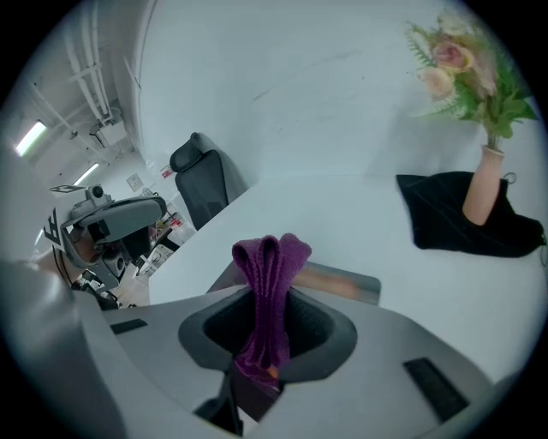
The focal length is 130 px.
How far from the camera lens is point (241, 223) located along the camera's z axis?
13.93 inches

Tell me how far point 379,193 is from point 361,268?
0.643ft

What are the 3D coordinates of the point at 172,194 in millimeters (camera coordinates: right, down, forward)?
(-1097, -283, 1186)

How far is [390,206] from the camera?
0.203 metres

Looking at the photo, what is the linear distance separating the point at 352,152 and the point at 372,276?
317 millimetres

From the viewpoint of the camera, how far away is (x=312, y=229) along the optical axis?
0.241m

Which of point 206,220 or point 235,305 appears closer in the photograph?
point 235,305

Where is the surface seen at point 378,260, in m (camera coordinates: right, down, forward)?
(0.147, 0.056, 0.147)

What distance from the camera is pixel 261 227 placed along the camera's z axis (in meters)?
0.305

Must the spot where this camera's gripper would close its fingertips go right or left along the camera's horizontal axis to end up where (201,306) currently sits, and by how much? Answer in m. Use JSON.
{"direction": "left", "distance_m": 0.037}

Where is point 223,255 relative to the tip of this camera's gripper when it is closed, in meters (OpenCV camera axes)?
(-0.106, 0.027, 0.167)

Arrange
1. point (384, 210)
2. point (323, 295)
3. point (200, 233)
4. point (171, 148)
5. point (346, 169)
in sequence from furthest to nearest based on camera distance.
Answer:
point (171, 148), point (200, 233), point (346, 169), point (384, 210), point (323, 295)

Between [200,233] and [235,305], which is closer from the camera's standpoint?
[235,305]

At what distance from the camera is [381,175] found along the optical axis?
11.13 inches

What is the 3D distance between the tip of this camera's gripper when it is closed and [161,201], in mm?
146

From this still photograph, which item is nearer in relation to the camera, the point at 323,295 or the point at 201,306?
the point at 201,306

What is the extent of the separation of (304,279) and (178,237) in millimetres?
1898

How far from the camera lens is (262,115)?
0.362 meters

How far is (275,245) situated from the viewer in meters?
0.103

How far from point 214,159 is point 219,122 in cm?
19.7

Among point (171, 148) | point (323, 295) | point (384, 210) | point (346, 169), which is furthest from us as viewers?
point (171, 148)

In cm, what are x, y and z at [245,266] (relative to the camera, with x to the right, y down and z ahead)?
(-2.2, 3.6, 9.7)

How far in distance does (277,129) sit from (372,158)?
29.7 cm

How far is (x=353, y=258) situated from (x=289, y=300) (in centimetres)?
13.1

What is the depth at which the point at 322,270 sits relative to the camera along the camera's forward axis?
16.3cm

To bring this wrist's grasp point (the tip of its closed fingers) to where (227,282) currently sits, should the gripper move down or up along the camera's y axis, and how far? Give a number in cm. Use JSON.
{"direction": "down", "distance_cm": 5.5}

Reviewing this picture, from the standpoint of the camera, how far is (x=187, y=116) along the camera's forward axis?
1.795 feet
